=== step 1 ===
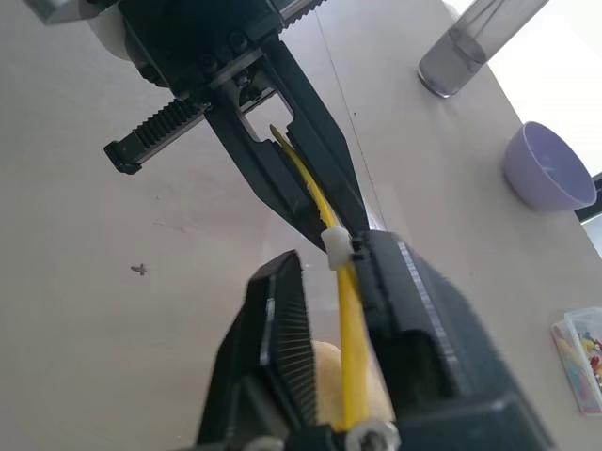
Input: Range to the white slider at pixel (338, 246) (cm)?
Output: 9.0 cm
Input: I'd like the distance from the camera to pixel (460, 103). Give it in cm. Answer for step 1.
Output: 57.9 cm
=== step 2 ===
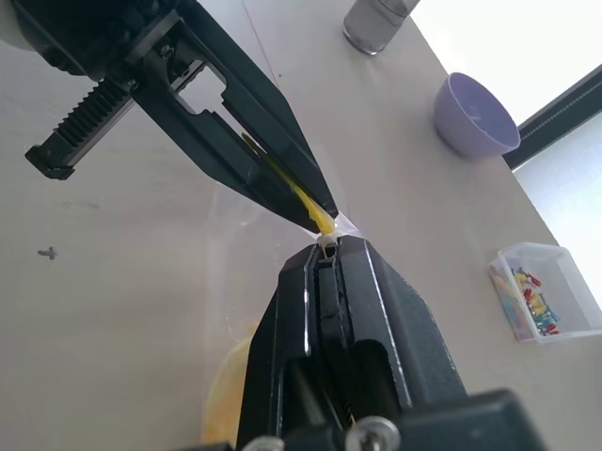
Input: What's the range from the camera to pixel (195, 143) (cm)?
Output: 11.5 cm
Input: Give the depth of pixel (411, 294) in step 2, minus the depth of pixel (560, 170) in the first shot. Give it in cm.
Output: -47.8 cm
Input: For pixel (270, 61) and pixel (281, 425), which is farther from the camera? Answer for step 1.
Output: pixel (270, 61)
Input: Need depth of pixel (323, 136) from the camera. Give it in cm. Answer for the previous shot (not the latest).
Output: 12.4 cm
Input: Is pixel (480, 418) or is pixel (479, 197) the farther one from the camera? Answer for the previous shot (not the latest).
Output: pixel (479, 197)
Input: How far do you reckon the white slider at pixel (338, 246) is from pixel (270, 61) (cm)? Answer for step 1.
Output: 7.0 cm
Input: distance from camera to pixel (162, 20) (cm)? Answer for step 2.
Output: 10.8 cm
